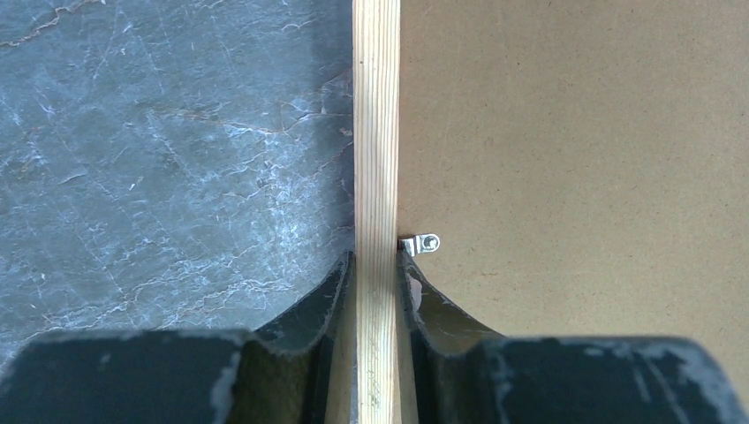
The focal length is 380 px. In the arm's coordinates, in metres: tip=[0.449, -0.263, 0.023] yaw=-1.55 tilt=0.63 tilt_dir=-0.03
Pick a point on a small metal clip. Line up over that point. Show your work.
Small metal clip: pixel (422, 243)
Where the gripper would land: (375, 260)
Gap right in the image ≈ 0.019 m
Gap up in the image ≈ 0.004 m
Image right, in the arm's axes = (cos(yaw), sin(yaw)) = (cos(-1.55), sin(-1.55)) = (0.021, -1.000)
Image up, in the arm's axes = (-sin(yaw), cos(yaw)) = (1.000, 0.021)
Move = gap right * image right + gap up * image up = 0.019 * (0.021, -1.000) + 0.004 * (1.000, 0.021) = (0.004, -0.019) m
New position = tip + move = (0.449, -0.263) + (0.004, -0.019) = (0.453, -0.282) m
Length of the move = sqrt(0.004^2 + (-0.019)^2) = 0.019 m
Already lined up (within 0.02 m)? 0.019 < 0.02, so yes
